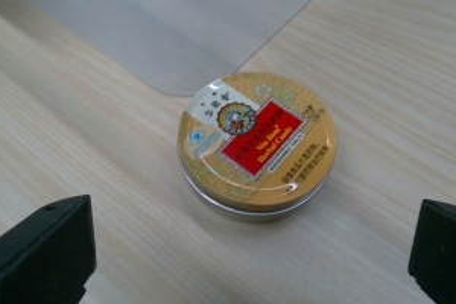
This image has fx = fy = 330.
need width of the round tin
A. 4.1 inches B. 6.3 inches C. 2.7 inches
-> C. 2.7 inches
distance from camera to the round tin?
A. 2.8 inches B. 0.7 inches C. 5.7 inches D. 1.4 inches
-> C. 5.7 inches
